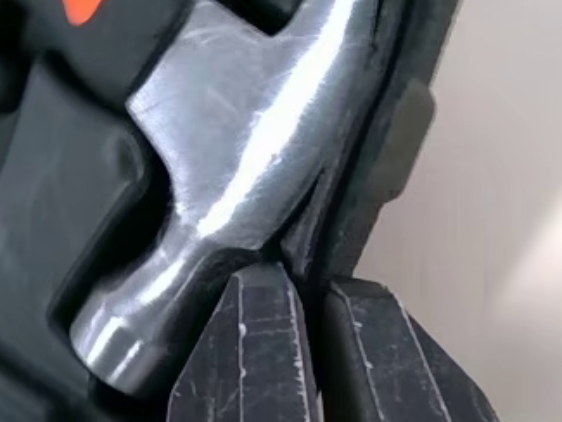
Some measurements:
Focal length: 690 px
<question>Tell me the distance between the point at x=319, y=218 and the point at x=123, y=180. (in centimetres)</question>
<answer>That's roughly 3.5 cm.</answer>
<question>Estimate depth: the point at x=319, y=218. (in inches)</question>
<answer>Depth: 3.5 in.</answer>
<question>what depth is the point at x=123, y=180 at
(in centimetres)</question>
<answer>Somewhere near 10.7 cm.</answer>
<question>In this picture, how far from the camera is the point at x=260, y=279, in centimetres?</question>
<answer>Estimated at 8.6 cm.</answer>
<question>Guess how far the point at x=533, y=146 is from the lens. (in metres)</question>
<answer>That's 0.147 m.</answer>
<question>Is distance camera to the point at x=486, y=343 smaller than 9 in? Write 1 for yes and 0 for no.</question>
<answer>1</answer>
